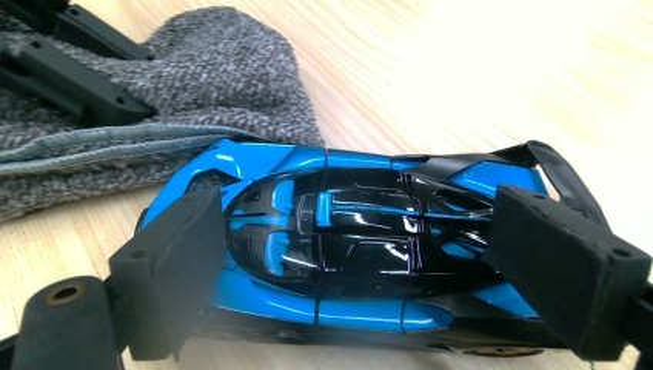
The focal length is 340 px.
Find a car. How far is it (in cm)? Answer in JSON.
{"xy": [359, 227], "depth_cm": 9.7}
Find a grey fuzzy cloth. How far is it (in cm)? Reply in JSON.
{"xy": [221, 87], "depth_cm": 12.2}
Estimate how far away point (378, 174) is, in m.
0.116
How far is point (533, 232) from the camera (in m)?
0.072
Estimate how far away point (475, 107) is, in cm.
17.7
